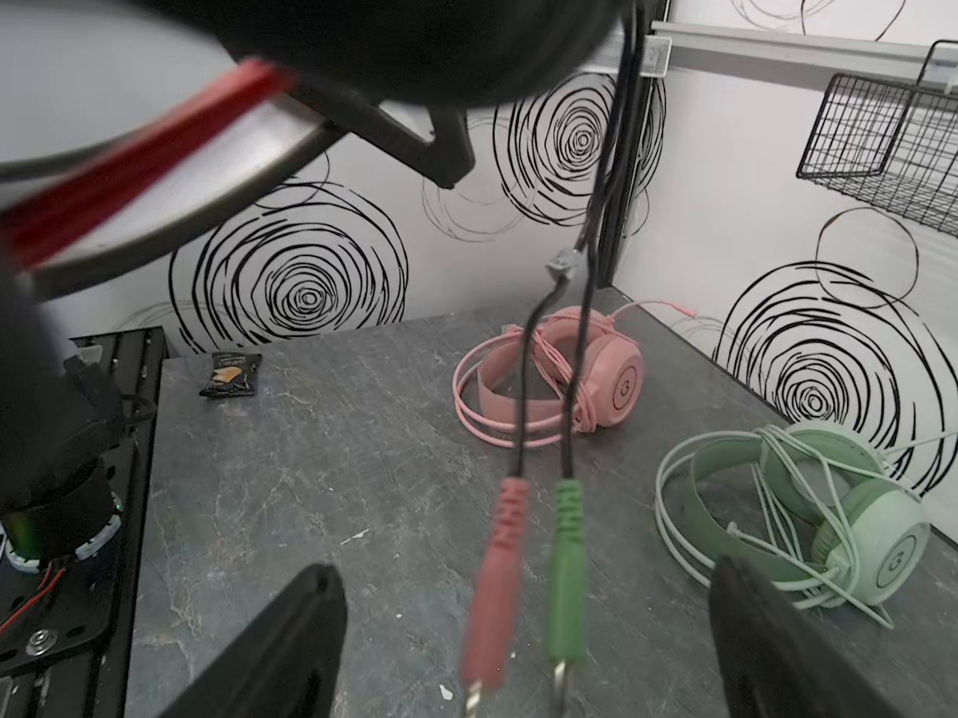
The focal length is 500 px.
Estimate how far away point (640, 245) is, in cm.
95.1
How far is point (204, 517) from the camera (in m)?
0.443
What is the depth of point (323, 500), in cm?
47.5
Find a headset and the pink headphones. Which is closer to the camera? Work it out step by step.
Headset: at (819, 472), depth ≈ 47.8 cm
Pink headphones: at (613, 369), depth ≈ 56.5 cm
Depths: 47.8 < 56.5
Closer: headset
